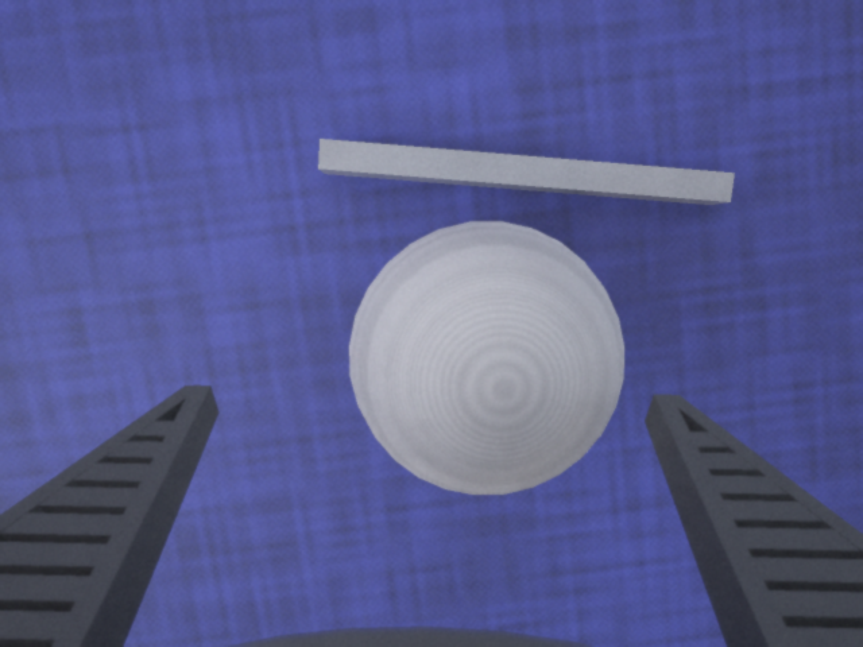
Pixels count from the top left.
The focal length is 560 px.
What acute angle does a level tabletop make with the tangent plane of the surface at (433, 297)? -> 38°
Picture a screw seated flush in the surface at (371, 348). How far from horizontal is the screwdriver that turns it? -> 35°
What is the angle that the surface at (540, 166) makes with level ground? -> 0°
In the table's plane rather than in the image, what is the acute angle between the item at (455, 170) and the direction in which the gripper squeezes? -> 3°
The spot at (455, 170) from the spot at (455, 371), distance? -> 2.8 inches
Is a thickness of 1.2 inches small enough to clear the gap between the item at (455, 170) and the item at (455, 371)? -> No
